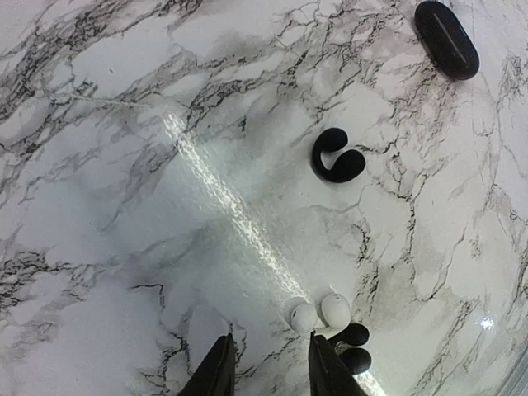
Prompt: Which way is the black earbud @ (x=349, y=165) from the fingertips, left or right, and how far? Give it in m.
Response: Right by 0.036 m.

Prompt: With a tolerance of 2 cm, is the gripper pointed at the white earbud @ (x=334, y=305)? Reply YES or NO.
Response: NO.

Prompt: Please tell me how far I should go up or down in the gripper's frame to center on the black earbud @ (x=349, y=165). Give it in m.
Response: Up by 0.051 m.

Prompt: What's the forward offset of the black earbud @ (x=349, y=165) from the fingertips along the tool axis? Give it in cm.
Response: Approx. 5.9 cm.

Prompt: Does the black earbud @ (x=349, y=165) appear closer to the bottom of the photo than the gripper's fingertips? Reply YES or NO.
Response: NO.

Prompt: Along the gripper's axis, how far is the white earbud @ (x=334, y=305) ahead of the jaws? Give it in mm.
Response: Approx. 32 mm.

